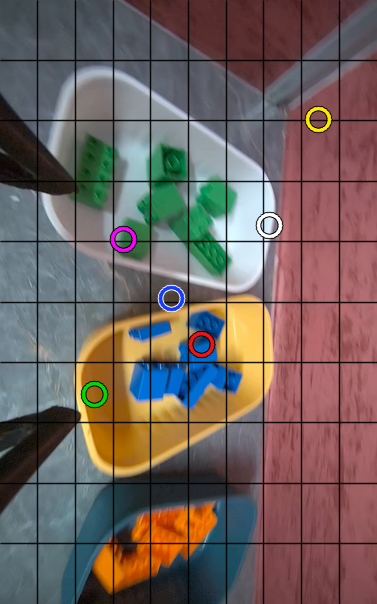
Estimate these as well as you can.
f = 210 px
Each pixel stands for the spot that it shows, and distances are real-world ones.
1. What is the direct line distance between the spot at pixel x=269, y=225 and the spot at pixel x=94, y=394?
around 30.2 centimetres
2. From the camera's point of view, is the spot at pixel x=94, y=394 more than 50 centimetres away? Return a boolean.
false
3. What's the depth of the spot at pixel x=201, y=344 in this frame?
around 29.2 centimetres
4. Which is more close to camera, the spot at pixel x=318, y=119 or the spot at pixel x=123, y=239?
the spot at pixel x=123, y=239
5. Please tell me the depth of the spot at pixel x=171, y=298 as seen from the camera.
around 30.3 centimetres
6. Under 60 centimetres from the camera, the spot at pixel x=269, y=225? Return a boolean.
true
